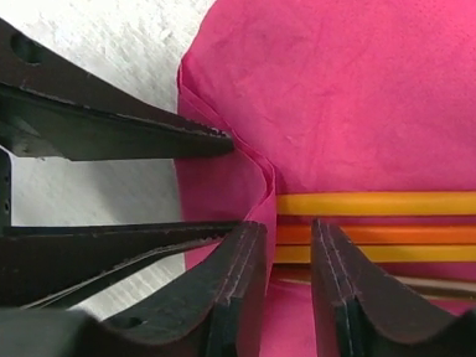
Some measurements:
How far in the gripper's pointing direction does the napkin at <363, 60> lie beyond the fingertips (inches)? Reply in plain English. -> The fingertips would draw level with the napkin at <363, 60> after a forward move of 2.1 in.
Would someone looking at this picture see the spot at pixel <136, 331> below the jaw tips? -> Yes.
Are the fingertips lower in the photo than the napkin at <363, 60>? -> Yes.
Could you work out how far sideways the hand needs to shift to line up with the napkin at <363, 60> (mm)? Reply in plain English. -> The left/right gap between the gripper fingers and the napkin at <363, 60> measures 29 mm right.
